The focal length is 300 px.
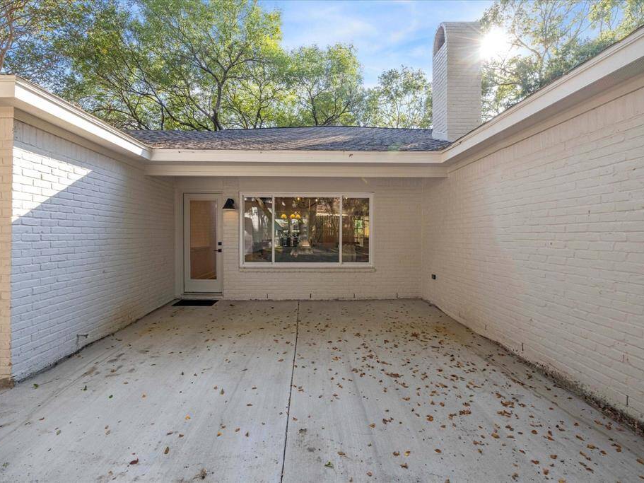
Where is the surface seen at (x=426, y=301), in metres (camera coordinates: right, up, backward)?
(2.19, -1.27, -6.50)

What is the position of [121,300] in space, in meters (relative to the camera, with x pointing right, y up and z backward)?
(-3.19, -0.94, -4.65)

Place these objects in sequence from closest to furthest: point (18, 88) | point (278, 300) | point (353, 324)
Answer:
1. point (18, 88)
2. point (353, 324)
3. point (278, 300)

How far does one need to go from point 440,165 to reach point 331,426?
4.65m

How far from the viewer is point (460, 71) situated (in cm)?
659

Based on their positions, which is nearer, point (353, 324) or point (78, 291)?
point (78, 291)

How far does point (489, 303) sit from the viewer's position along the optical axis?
14.6 ft

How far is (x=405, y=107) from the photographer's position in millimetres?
18369

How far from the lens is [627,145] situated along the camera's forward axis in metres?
2.60

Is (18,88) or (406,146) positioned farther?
(406,146)

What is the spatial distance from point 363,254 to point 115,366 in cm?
478

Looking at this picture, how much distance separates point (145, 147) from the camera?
15.3ft

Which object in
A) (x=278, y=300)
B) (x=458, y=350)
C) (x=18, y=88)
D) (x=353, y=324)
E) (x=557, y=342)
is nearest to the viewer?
(x=18, y=88)

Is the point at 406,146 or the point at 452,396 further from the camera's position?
the point at 406,146

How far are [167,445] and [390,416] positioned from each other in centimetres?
175

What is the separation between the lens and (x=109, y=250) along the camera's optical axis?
4.36 m

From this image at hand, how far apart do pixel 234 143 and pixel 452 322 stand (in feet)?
16.6

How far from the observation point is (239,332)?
15.0 ft

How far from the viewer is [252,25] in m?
15.2

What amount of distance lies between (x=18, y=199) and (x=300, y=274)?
4.63 meters

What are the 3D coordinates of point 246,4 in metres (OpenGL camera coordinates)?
(-3.81, 11.83, -14.92)

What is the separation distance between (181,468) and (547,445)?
8.44 feet

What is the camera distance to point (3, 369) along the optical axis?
281 cm
